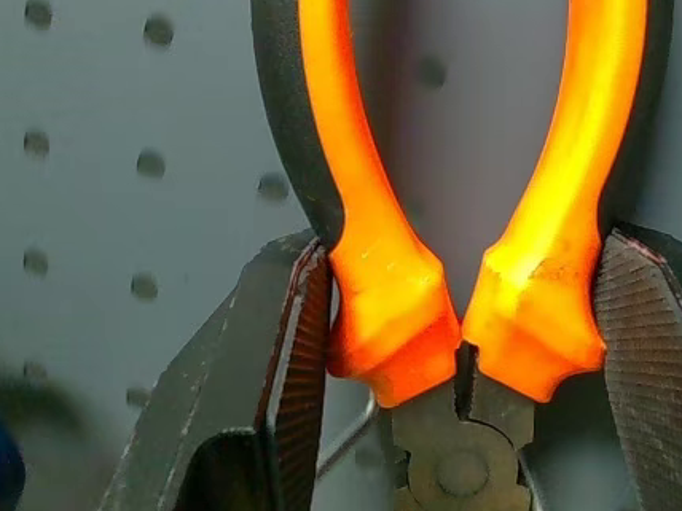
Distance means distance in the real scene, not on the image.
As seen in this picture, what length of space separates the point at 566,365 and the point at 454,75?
5.1cm

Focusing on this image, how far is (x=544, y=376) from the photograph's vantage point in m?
0.09

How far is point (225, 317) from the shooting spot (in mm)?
77

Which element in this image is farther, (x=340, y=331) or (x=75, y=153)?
(x=75, y=153)

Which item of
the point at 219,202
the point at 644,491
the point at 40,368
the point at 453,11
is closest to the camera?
the point at 644,491

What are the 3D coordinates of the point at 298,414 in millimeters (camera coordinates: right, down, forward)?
(-5, 18, 72)

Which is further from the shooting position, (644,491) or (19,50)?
(19,50)

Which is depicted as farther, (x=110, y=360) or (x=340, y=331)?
(x=110, y=360)

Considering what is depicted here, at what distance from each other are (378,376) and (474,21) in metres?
0.06

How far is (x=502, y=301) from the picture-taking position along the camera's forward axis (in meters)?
0.09

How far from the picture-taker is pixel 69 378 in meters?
0.15

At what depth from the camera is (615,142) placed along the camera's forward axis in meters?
0.08

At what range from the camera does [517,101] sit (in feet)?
0.34

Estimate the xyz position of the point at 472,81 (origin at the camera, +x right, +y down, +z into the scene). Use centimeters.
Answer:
(2.3, -3.0, 10.5)

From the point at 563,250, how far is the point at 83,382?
0.11 meters

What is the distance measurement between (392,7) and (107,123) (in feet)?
0.20

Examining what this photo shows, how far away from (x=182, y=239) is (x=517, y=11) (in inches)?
3.01

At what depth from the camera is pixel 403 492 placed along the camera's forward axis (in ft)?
0.36

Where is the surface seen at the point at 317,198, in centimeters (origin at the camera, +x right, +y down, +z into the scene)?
(-0.3, -0.8, 8.6)

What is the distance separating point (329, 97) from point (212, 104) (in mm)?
44

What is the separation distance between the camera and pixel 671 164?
10.2 cm

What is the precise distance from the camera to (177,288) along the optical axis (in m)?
0.13

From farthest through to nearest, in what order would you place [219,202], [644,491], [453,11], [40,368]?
[40,368] → [219,202] → [453,11] → [644,491]
